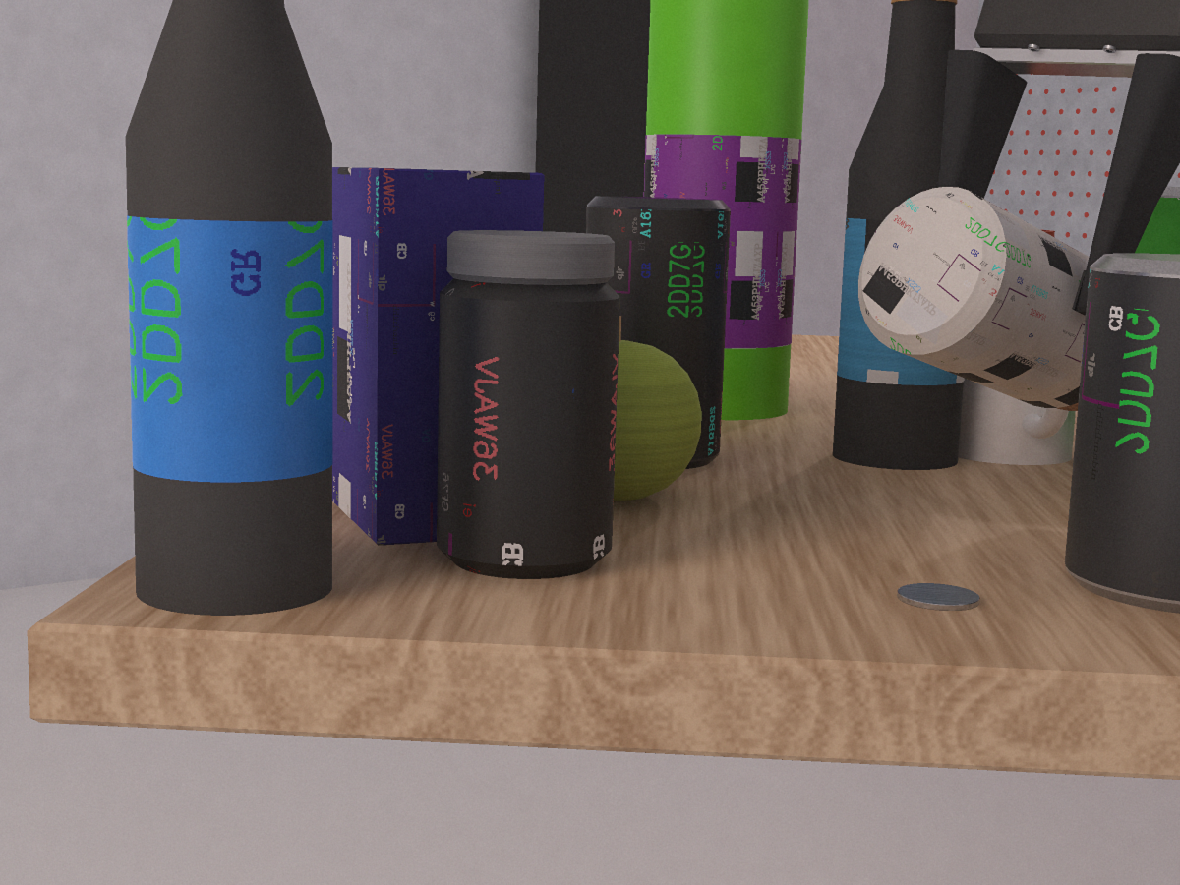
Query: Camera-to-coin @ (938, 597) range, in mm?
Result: 481 mm
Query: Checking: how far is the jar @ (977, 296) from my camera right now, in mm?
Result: 544 mm
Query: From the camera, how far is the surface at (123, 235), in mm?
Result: 3044 mm
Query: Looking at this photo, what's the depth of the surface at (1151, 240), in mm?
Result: 700 mm
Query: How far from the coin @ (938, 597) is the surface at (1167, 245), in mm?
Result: 301 mm
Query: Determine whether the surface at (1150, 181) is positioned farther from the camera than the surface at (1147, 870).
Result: nope
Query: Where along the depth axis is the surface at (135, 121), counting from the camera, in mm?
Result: 435 mm
